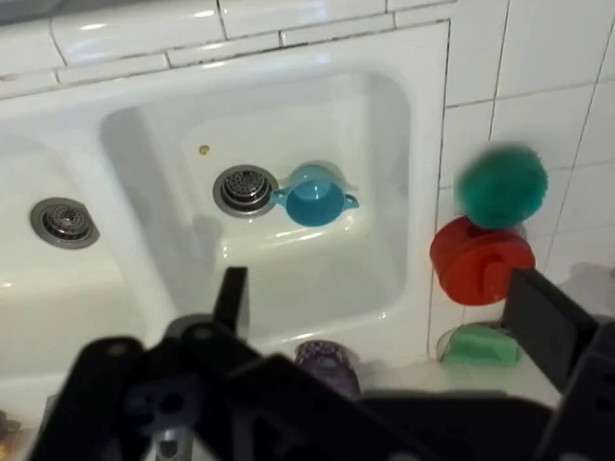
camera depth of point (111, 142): 0.576 m
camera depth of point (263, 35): 0.462 m
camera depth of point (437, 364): 0.834 m
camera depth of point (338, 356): 0.761 m
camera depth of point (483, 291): 0.655 m
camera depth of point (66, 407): 0.088 m
